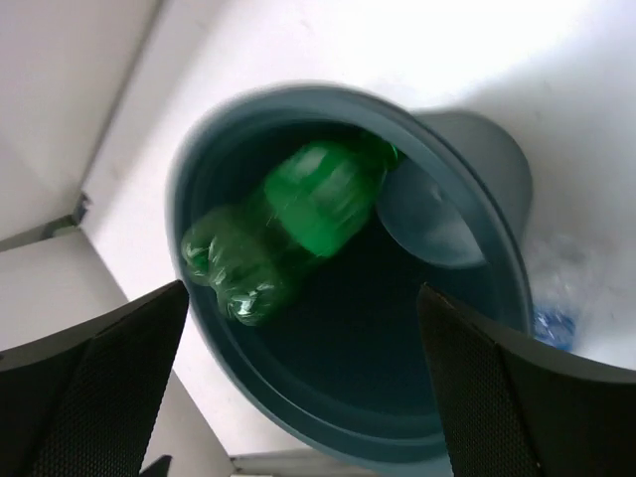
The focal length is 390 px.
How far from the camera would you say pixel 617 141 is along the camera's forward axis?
0.303m

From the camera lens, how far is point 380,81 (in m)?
0.390

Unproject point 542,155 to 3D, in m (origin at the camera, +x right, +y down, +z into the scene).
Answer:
(0.195, -0.078, 0.336)

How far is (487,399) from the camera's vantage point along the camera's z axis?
8.8 cm

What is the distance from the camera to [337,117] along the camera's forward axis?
6.63 inches

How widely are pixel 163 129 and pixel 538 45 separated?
1.698ft

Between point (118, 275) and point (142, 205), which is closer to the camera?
point (142, 205)

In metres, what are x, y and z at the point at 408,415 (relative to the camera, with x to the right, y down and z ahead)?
(0.055, 0.105, 0.237)

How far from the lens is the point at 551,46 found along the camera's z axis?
30.3 centimetres

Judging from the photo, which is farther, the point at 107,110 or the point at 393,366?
the point at 107,110

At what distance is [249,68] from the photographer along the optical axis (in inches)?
18.60

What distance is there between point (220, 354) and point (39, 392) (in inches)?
9.38

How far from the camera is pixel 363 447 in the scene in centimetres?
23.8

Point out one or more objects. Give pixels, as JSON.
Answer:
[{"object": "bin", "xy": [477, 149]}, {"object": "green bottle", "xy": [308, 199]}]

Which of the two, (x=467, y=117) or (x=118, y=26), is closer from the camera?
(x=467, y=117)

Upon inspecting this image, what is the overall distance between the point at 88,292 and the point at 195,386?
0.341 metres

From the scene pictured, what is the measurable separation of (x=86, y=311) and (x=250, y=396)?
79.5 cm

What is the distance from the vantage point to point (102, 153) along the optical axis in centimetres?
74.1
